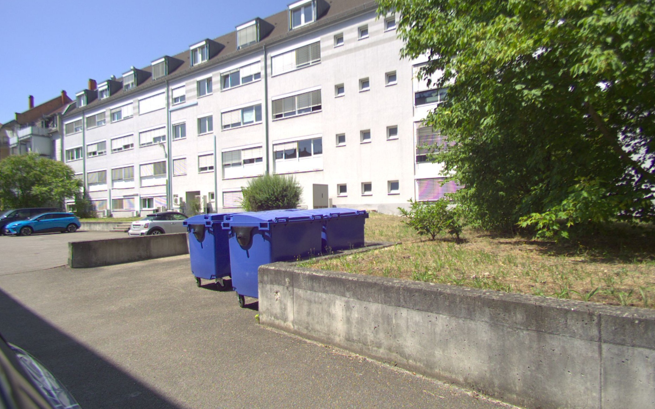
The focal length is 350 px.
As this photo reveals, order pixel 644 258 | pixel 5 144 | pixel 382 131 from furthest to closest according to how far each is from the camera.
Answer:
1. pixel 5 144
2. pixel 382 131
3. pixel 644 258

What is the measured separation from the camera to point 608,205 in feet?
13.4

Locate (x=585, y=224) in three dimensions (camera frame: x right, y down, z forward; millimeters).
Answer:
(3664, 280, 5049)

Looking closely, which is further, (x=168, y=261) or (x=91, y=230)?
(x=91, y=230)

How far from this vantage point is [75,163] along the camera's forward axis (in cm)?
4043

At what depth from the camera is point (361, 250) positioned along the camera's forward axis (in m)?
5.61

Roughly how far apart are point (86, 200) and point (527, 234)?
44707 millimetres

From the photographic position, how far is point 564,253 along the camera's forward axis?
4.67m

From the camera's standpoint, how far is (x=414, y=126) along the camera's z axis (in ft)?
63.6

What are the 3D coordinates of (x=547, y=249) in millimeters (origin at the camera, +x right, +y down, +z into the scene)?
(3008, 602, 4866)

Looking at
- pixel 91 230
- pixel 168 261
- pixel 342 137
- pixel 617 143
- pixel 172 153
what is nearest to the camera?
pixel 617 143

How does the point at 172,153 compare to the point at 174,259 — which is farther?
the point at 172,153

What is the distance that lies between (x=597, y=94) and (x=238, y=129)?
2505cm

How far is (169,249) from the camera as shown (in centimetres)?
1058

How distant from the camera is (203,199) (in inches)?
1096

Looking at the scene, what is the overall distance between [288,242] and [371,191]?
1655cm

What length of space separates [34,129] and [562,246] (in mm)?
54418

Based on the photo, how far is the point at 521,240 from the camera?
6026mm

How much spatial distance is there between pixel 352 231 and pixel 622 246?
3.86 meters

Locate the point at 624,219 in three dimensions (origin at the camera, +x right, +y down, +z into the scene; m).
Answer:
(3.88, 0.19, 4.66)

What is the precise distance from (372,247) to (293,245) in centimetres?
187

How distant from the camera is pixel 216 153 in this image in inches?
1092

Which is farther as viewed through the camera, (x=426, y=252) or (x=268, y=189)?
(x=268, y=189)
